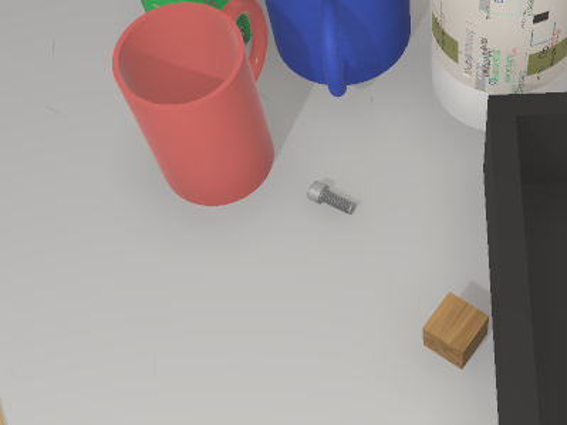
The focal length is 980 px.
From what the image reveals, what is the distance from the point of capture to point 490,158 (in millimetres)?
506

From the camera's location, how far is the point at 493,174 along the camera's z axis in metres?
0.492

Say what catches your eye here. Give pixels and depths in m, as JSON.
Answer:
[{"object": "cube", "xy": [455, 330], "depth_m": 0.507}]

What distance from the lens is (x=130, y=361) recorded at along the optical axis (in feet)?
1.819

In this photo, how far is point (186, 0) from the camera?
0.583m

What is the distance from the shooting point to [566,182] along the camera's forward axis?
1.851 ft

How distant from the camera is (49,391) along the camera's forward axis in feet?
1.815

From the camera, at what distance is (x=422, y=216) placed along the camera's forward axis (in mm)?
571
